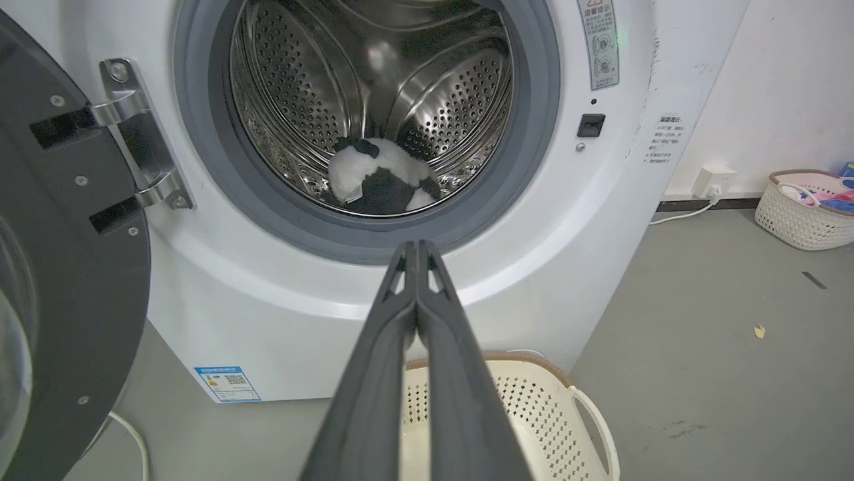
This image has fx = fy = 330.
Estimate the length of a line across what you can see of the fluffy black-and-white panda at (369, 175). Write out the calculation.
True size ~ 20.0 cm
Endpoints: (328, 175), (435, 177)
Apparent size = sqrt((435 - 328)**2 + (177 - 175)**2) = 107 px
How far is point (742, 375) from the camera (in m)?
0.634
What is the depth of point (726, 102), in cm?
85.3
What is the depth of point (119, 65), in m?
0.263
